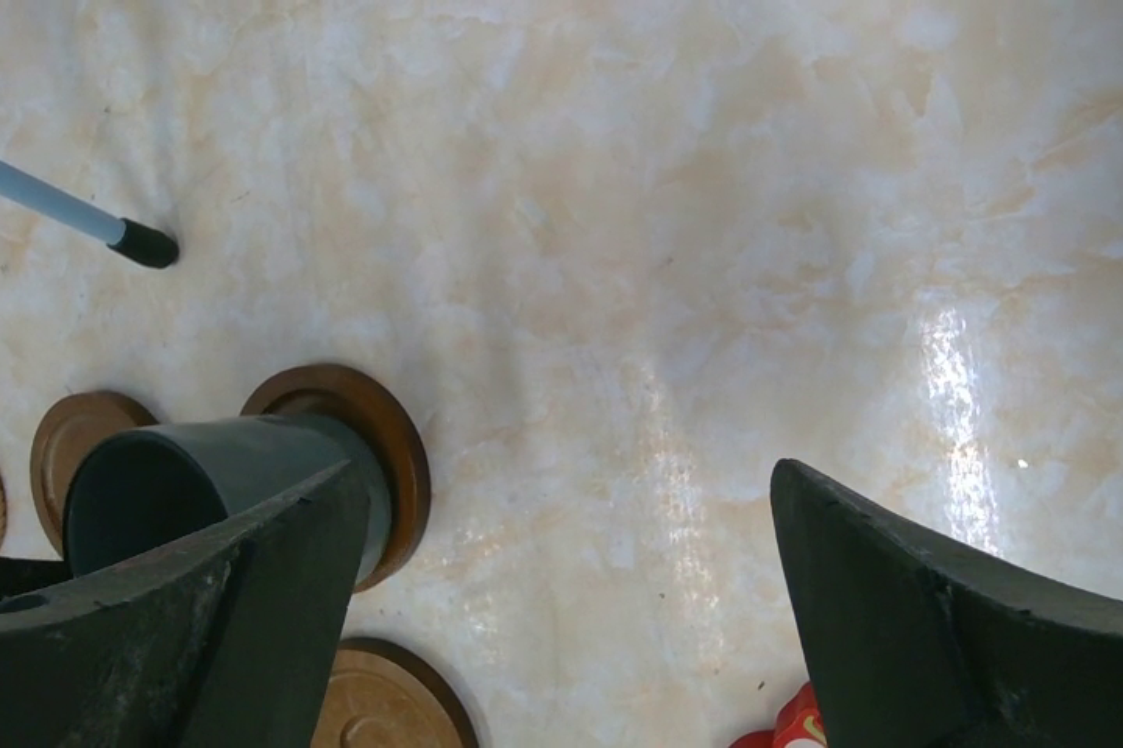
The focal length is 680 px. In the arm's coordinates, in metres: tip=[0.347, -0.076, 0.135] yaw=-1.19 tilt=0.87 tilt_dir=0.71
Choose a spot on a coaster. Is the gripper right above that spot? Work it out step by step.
Coaster: pixel (88, 416)
Spot straight below the gripper: (683, 413)
Gap right in the picture ≈ -0.328 m
Gap up in the picture ≈ -0.015 m
Picture right, in the arm's axes = (cos(yaw), sin(yaw)) = (cos(-1.19), sin(-1.19)) = (0.372, -0.928)
Picture up, in the arm's axes = (-sin(yaw), cos(yaw)) = (0.928, 0.372)
Move = gap right × picture right + gap up × picture up = -0.328 × (0.372, -0.928) + (-0.015) × (0.928, 0.372) = (-0.136, 0.299) m
Goal = tip + move = (0.347, -0.076) + (-0.136, 0.299) = (0.211, 0.223) m
Distance to move = √((-0.136)² + 0.299²) = 0.328 m
Lined up (within 0.02 m)? 0.328 ≥ 0.02, so no
